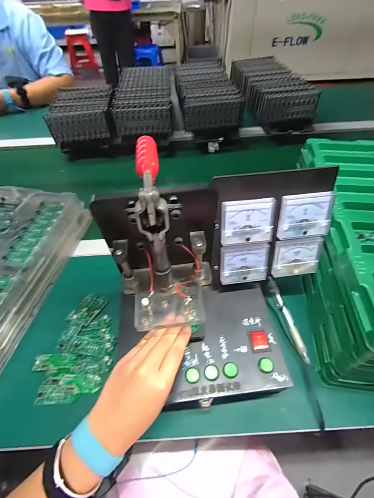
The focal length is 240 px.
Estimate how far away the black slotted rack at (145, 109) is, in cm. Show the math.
Edge pixels: (158, 66), (158, 143)
True size parallel to the image plane: about 25.2 cm
Apparent size = 143 - 66 = 77 px
Distance from the camera = focal length * true size / apparent size = 240 * 25.2 / 77 = 78.5 cm
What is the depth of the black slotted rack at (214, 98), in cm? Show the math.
Edge pixels: (217, 60), (217, 137)
True size parallel to the image plane: about 25.3 cm
Apparent size = 137 - 60 = 77 px
Distance from the camera = focal length * true size / apparent size = 240 * 25.3 / 77 = 78.9 cm
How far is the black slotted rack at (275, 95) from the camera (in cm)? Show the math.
Edge pixels: (231, 65), (312, 122)
True size parallel to the image plane: about 33.5 cm
Apparent size = sqrt((312 - 231)^2 + (122 - 65)^2) = 99 px
Distance from the camera = focal length * true size / apparent size = 240 * 33.5 / 99 = 81.2 cm
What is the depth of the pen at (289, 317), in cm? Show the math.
Edge pixels: (268, 279), (309, 365)
True size parallel to the image plane: about 15.5 cm
Apparent size = sqrt((309 - 268)^2 + (365 - 279)^2) = 95 px
Distance from the camera = focal length * true size / apparent size = 240 * 15.5 / 95 = 39.2 cm
